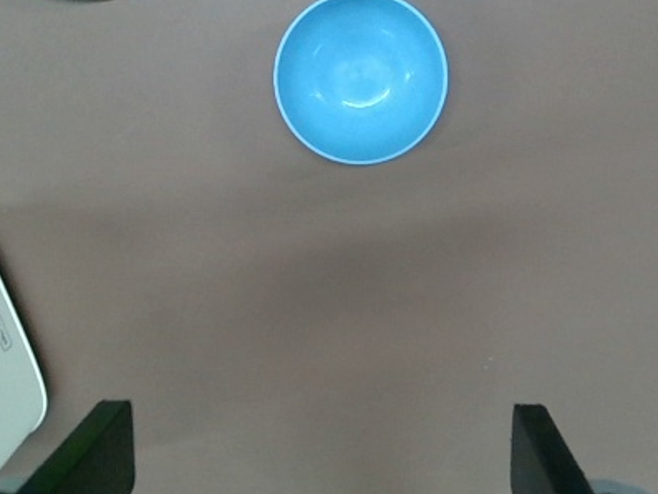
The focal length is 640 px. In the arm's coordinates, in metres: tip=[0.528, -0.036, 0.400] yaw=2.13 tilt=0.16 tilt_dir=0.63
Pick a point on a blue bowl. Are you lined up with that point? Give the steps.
Blue bowl: at (358, 72)
Spot straight below the gripper: (347, 133)
Offset right in the picture ≈ 0.011 m
Offset up in the picture ≈ 0.050 m
Picture right, in the arm's axes = (cos(yaw), sin(yaw)) = (cos(2.13), sin(2.13)) = (-0.531, 0.848)
Picture up, in the arm's axes = (-sin(yaw), cos(yaw)) = (-0.848, -0.531)
Move = offset right × picture right + offset up × picture up = 0.011 × (-0.531, 0.848) + 0.050 × (-0.848, -0.531) = (-0.048, -0.017) m
Goal = tip + move = (0.528, -0.036) + (-0.048, -0.017) = (0.480, -0.053) m
Distance to move = √((-0.048)² + (-0.017)²) = 0.051 m
Lined up (within 0.02 m)? 0.051 ≥ 0.02, so no
